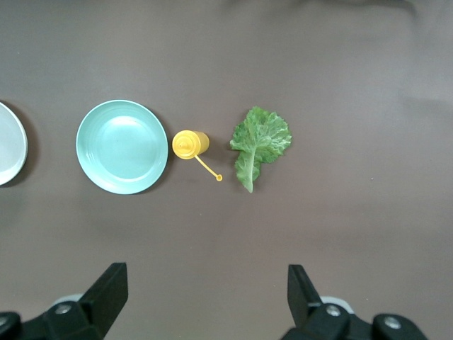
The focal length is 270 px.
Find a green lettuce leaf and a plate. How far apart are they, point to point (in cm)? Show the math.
Green lettuce leaf: at (262, 138), depth ≈ 56.4 cm
Plate: at (122, 143), depth ≈ 59.5 cm
Difference across the image ≈ 30.1 cm
Depth difference = 59.5 - 56.4 = 3.1 cm
Total distance = √(difference across the image² + depth difference²) = √(30.1² + 3.1²) = 30.3 cm
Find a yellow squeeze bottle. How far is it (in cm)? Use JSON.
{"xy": [189, 144], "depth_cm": 44.3}
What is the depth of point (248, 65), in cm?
56.5
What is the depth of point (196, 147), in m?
0.446
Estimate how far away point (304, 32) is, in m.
0.550
